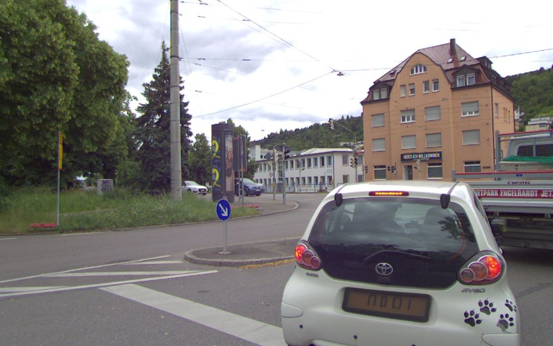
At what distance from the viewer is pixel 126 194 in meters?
27.3

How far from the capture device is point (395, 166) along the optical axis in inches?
2196

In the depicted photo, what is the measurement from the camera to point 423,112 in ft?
177

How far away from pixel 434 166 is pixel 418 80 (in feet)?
34.1

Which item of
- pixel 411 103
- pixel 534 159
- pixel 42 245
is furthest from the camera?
pixel 411 103

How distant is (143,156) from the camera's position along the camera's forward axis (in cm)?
3116

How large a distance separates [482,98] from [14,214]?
49.2m

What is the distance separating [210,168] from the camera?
2656 cm

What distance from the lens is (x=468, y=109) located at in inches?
2022

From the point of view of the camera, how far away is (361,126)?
58722mm

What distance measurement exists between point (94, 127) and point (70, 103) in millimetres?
1462

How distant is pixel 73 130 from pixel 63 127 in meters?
0.43

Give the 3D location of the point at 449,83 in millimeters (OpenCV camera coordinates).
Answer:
(20568, -10285, 52185)

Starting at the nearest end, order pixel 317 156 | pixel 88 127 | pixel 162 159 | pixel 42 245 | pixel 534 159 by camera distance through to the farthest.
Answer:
pixel 534 159
pixel 42 245
pixel 88 127
pixel 162 159
pixel 317 156

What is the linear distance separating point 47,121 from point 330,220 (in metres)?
14.5

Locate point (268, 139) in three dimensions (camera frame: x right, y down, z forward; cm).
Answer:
(-60, -216, 2893)

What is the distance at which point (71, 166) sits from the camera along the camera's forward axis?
33.8 m

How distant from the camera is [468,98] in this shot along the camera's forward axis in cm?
5109

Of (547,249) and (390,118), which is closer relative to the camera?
(547,249)

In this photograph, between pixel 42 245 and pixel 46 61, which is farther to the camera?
pixel 46 61

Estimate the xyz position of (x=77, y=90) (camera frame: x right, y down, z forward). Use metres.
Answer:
(-8.61, -3.45, 17.58)

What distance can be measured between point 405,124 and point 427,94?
4339mm
